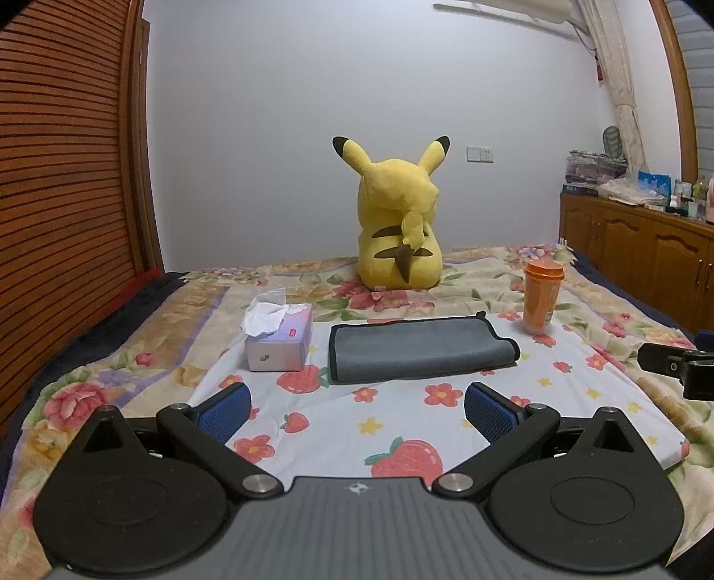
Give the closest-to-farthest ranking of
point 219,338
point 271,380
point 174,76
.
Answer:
point 271,380 → point 219,338 → point 174,76

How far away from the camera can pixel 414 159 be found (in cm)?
173.7

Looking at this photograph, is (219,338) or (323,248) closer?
(219,338)

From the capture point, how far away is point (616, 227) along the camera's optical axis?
1.330 m

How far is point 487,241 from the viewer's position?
1.943 m

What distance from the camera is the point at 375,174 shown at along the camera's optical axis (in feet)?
2.642

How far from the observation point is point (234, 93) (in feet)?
4.951

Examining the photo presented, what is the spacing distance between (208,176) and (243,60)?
0.736 meters

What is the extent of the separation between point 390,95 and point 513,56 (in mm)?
895

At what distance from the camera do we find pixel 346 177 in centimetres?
175.7

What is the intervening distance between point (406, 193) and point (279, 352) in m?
0.521

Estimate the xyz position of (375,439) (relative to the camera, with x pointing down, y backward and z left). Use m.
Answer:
(0.154, -0.373, -0.018)

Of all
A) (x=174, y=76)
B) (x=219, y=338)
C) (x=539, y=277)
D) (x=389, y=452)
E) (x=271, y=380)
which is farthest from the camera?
(x=174, y=76)

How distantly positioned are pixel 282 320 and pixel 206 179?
1.584 meters

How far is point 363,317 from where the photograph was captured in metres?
0.759

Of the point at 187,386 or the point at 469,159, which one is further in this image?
the point at 469,159

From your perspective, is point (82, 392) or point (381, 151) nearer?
point (82, 392)

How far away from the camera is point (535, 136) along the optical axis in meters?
1.670

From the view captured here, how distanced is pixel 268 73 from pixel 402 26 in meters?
0.832

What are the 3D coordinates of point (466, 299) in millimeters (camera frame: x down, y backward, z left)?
(-24, -813, -266)

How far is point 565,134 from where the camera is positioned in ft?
5.407

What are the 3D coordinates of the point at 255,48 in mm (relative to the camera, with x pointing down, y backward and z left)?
(-1509, -1407, 613)

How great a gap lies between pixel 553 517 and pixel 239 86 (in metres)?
2.089
